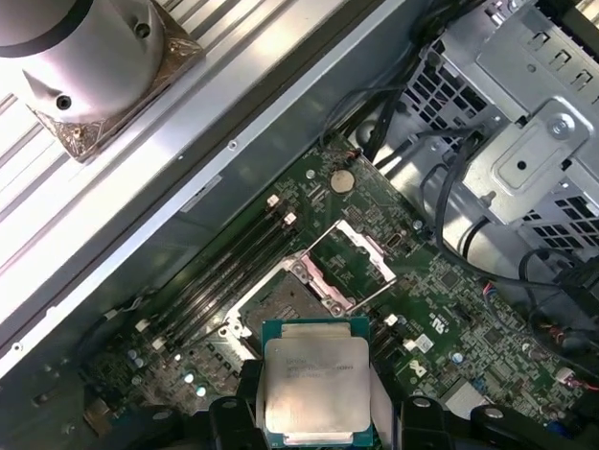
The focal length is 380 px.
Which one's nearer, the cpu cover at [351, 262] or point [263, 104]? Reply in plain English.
Measured from the camera, the closer of the cpu cover at [351, 262] and point [263, 104] is point [263, 104].

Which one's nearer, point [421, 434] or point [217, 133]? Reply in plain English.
Measured from the camera, the closer of point [421, 434] and point [217, 133] is point [421, 434].

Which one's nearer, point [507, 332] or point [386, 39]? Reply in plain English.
Measured from the camera, the closer of point [507, 332] and point [386, 39] is point [386, 39].

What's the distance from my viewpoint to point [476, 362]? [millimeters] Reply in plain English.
The distance from the camera to point [476, 362] is 315mm.

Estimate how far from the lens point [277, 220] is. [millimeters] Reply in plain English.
Relative to the camera, point [277, 220] sits at a depth of 322mm.

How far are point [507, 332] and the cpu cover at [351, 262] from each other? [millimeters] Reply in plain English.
The segment joining point [507, 332] and the cpu cover at [351, 262] has a length of 143mm.

